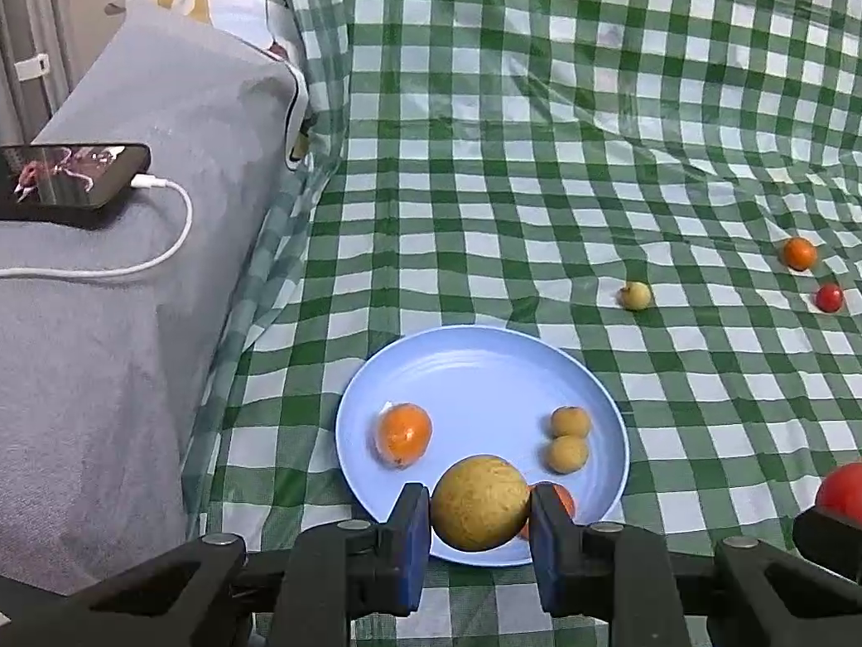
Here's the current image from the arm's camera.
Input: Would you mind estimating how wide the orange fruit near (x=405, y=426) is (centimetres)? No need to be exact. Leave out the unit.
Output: 4
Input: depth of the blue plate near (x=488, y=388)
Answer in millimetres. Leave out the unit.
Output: 449
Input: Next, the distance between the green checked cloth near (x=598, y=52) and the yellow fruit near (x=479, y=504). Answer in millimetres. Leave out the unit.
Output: 686
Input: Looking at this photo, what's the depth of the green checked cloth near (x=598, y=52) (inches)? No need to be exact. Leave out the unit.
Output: 27
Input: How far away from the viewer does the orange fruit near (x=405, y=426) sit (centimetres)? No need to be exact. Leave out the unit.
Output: 39
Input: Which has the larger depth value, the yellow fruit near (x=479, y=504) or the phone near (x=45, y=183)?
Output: phone
